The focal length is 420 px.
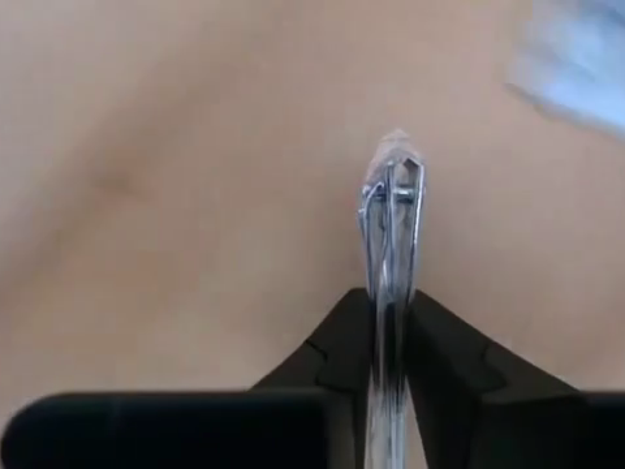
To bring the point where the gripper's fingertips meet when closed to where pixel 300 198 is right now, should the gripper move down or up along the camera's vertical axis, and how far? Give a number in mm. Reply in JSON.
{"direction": "up", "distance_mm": 30}

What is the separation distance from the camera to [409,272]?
0.11 m

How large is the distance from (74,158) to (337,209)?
7.1 centimetres

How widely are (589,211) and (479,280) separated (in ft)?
0.12

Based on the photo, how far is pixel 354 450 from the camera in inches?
2.64

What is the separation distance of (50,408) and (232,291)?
3.11 inches

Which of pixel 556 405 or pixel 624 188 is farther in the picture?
pixel 624 188

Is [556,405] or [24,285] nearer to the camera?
[556,405]

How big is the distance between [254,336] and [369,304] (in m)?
0.04

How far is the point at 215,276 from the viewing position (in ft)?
0.38

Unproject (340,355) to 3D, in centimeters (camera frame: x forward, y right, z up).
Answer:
(7.1, 0.5, -2.0)

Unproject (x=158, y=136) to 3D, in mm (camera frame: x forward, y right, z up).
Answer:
(115, -40, 26)

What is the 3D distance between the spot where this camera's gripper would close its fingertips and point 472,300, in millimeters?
25

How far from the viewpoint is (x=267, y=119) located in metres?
0.11

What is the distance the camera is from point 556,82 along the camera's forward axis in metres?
0.10

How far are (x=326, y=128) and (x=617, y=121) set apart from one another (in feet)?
0.26

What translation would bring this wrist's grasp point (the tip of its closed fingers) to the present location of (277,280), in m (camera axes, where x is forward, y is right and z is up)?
(0.007, -0.029, 0.008)

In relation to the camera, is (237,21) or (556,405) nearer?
(556,405)

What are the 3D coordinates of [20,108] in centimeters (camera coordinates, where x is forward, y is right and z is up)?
(11.6, -7.6, 3.3)

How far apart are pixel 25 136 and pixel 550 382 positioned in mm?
133

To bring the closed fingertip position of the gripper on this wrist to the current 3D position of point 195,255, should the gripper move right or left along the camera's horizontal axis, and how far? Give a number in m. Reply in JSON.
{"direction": "left", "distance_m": 0.051}

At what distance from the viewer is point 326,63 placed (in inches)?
4.37

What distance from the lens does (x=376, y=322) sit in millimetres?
103

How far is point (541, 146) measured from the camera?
0.11 meters

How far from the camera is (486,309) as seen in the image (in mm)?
113
